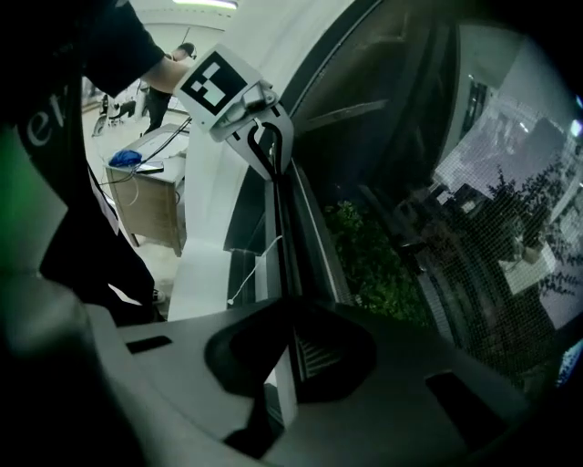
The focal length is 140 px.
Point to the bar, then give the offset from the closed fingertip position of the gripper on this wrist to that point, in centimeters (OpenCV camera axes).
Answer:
(281,247), offset (-0.4, -3.4, 3.6)

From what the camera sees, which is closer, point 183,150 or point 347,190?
point 347,190

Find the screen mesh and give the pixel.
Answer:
[510,182]

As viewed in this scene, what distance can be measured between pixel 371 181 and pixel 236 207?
22.68 inches

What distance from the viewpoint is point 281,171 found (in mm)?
218

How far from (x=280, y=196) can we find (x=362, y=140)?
1.238 ft

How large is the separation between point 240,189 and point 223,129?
1.266 feet

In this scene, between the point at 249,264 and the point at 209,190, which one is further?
the point at 249,264

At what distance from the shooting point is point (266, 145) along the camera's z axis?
38.7cm

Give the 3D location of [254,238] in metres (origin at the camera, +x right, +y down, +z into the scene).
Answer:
(-0.207, 0.052, 0.758)

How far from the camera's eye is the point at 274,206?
180mm

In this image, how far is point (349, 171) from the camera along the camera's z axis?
454 mm

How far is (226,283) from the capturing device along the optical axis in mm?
716

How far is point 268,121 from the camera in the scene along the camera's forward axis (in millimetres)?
160

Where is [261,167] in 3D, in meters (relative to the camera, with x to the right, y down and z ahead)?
(-0.047, -0.099, 0.208)

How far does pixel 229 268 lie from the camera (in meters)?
0.767

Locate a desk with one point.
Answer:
(151, 196)

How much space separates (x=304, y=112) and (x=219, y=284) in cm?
86.0

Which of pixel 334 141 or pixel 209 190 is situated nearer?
pixel 334 141

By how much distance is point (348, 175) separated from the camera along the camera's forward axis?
466 millimetres
